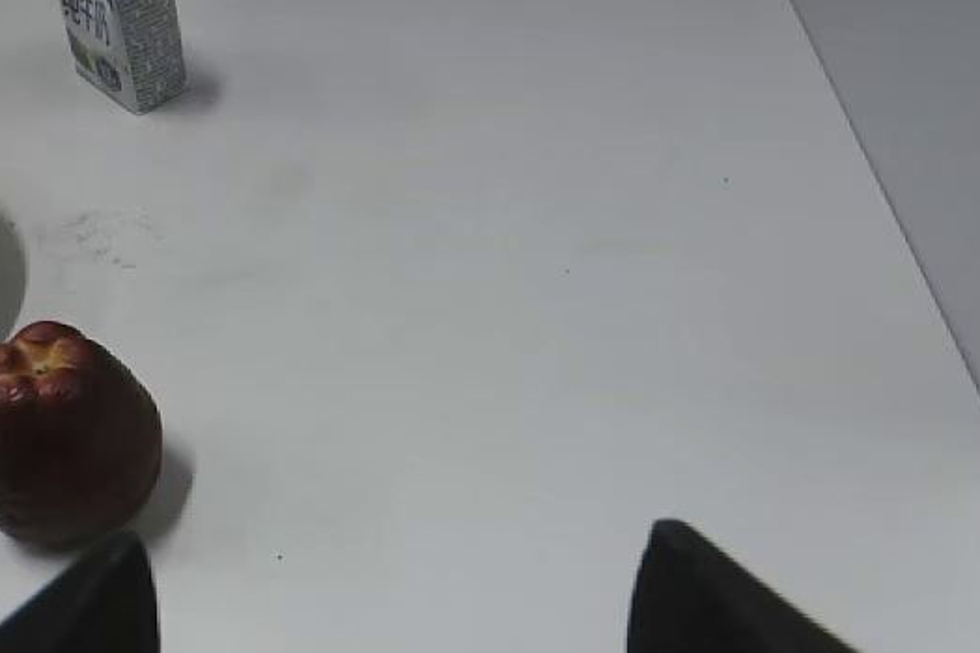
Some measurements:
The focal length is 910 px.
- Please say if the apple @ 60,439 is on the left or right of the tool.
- That's left.
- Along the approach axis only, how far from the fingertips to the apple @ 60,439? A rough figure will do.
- 7 inches ahead.
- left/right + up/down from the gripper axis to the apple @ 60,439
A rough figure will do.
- Go 4 inches left and 3 inches down.
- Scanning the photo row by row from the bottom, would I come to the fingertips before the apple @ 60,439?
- Yes.
